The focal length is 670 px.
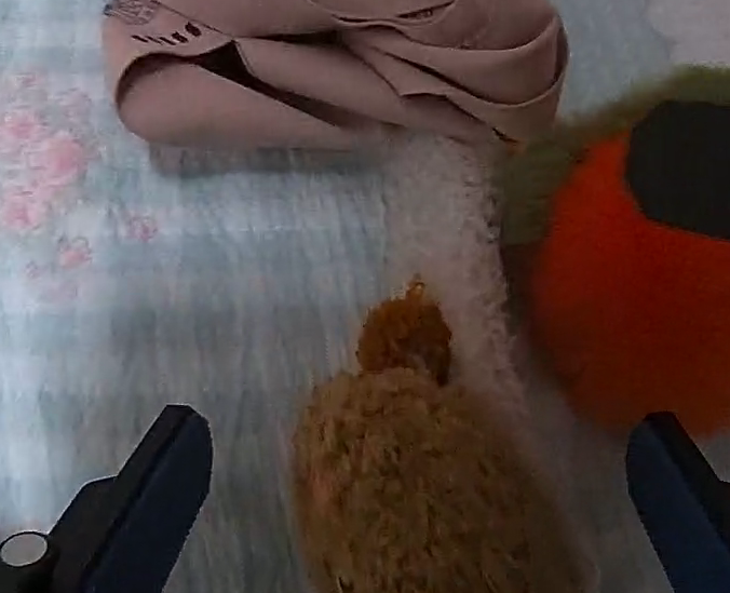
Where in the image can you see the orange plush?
(670, 328)

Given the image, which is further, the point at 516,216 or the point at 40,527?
the point at 516,216

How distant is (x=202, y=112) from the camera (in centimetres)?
14.4

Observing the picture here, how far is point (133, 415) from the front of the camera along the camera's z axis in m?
0.135

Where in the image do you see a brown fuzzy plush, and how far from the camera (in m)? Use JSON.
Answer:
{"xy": [432, 556], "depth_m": 0.111}

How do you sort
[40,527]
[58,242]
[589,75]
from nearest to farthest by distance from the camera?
[40,527], [58,242], [589,75]

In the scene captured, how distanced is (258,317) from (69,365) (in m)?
0.044

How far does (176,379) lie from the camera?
0.140 meters

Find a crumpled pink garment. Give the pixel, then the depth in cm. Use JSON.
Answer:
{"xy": [312, 27], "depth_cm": 14.3}

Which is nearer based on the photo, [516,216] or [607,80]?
[516,216]

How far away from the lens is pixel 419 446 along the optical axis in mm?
118

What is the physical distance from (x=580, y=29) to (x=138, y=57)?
14.3 centimetres

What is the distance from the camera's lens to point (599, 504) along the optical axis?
0.148m

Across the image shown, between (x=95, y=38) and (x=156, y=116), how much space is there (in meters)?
0.045

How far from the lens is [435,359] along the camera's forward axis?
13.6 cm

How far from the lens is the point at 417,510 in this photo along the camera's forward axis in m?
0.114

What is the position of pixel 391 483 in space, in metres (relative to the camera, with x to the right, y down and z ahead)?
(0.004, 0.033, 0.115)

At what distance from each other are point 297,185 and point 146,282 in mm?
44

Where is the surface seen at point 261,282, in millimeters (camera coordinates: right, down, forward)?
(-24, -3, 151)

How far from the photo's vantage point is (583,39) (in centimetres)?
20.1
